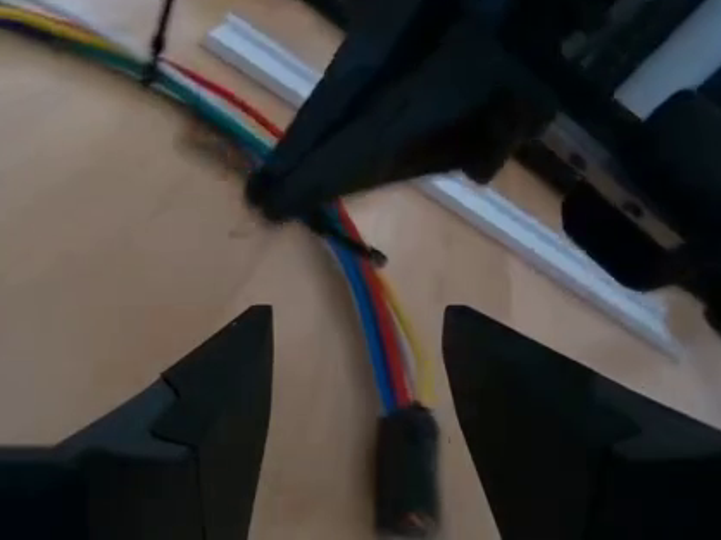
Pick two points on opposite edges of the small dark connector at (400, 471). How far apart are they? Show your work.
True size ≈ 2.0 cm
Opposite edges: (375, 471), (438, 471)
Size in the image = 438 - 375 = 63 px
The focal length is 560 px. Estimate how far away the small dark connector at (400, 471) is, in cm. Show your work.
Distance from the camera = focal length · true size / size in the image = 560 · 2.0 / 63 = 17.8 cm
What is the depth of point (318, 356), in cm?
20.7
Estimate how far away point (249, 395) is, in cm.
8.1
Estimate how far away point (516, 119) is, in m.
0.16
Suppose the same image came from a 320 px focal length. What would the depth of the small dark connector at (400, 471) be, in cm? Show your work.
Distance from the camera = focal length · true size / size in the image = 320 · 2.0 / 63 = 10.2 cm
